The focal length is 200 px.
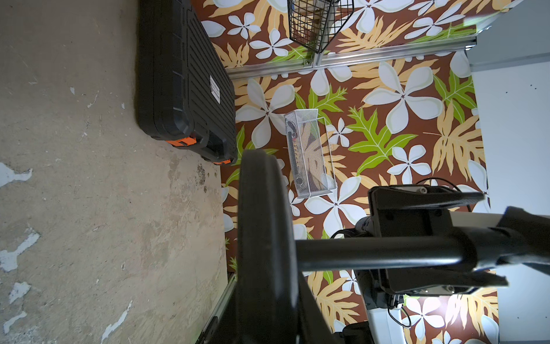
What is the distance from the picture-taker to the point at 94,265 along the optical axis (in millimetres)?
243

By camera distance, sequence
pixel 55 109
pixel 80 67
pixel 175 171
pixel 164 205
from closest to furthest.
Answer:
pixel 55 109
pixel 80 67
pixel 164 205
pixel 175 171

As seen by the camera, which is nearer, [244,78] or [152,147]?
[152,147]

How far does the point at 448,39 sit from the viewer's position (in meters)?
0.69

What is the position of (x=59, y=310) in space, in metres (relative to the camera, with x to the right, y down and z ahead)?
(-0.225, 0.135, 0.203)

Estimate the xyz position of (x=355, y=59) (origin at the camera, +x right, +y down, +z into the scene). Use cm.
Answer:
(30.0, -39.5, 73.3)

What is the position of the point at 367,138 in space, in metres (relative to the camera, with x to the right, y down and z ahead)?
(0.343, -0.118, 0.730)

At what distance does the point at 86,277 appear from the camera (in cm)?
23.2

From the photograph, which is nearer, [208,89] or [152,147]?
[152,147]

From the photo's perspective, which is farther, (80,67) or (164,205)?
(164,205)

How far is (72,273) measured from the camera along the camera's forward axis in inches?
8.60

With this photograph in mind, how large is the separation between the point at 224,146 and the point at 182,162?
4.97 inches

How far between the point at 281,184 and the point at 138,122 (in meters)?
0.35

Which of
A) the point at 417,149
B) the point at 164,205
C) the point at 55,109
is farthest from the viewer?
the point at 417,149

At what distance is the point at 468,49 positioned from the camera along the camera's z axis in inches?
27.99

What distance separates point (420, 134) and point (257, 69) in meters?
0.64

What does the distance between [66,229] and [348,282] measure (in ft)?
2.57

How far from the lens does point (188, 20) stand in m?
0.37

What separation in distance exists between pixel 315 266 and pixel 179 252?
1.345ft

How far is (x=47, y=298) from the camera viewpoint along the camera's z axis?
0.20 metres

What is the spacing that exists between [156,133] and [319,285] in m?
0.71

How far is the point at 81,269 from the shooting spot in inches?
8.95

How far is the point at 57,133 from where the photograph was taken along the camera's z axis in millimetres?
212
